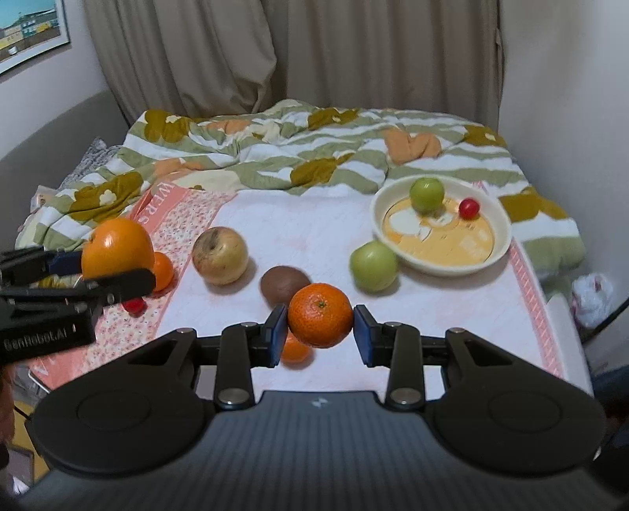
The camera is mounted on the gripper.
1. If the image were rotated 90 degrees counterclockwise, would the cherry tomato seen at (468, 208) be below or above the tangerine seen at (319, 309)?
above
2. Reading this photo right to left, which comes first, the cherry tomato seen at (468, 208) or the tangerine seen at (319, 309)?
the cherry tomato
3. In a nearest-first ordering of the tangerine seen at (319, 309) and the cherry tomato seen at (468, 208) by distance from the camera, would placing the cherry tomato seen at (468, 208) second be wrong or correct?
correct
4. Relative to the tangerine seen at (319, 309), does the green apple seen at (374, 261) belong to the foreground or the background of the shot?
the background
